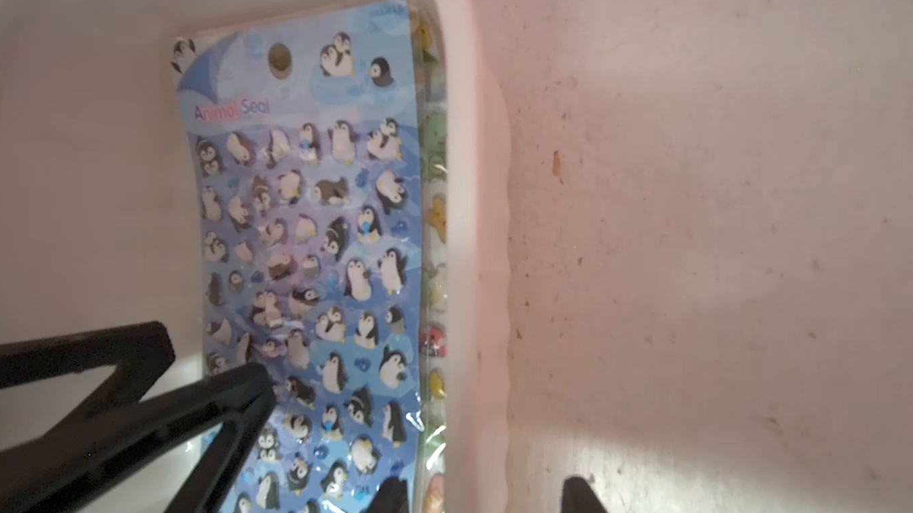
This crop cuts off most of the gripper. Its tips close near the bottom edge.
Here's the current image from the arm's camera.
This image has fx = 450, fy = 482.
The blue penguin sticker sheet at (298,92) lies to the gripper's left.
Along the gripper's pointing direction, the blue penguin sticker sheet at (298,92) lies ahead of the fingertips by 95 millimetres.
